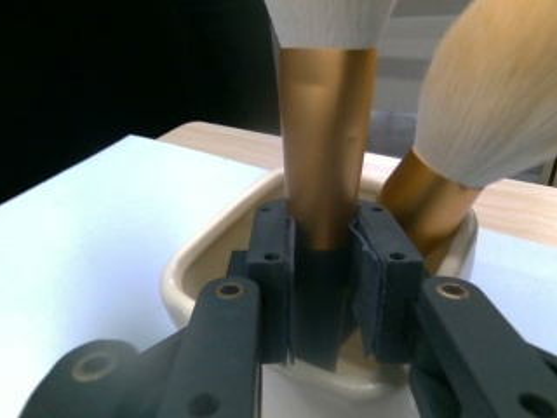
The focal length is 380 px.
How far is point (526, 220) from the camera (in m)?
0.291
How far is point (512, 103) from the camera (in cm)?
7.9
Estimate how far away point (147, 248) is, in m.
0.309
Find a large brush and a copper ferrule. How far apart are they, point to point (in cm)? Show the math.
Large brush: pixel (535, 56), depth ≈ 7.6 cm
Copper ferrule: pixel (328, 75), depth ≈ 7.3 cm
Difference across the image ≈ 4.2 cm
Depth difference = 7.6 - 7.3 = 0.3 cm
Total distance = √(difference across the image² + depth difference²) = √(4.2² + 0.3²) = 4.2 cm
